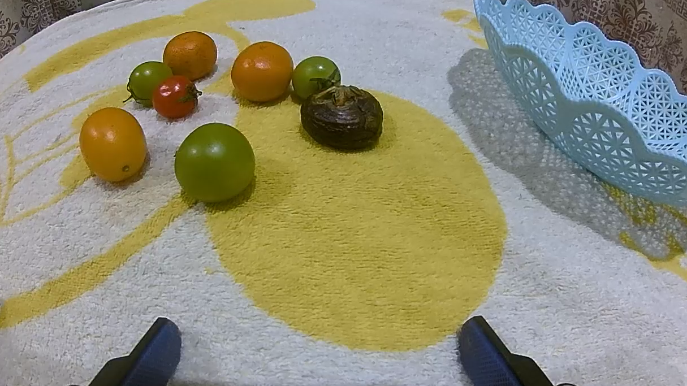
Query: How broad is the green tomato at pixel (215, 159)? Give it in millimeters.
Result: The estimated width of the green tomato at pixel (215, 159) is 33 mm.
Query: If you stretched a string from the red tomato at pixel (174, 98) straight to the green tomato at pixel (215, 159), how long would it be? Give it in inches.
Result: The distance of the red tomato at pixel (174, 98) from the green tomato at pixel (215, 159) is about 3.0 in.
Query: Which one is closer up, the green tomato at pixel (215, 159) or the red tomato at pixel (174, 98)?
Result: The green tomato at pixel (215, 159) and the red tomato at pixel (174, 98) differ in depth, and the closer of them is the green tomato.
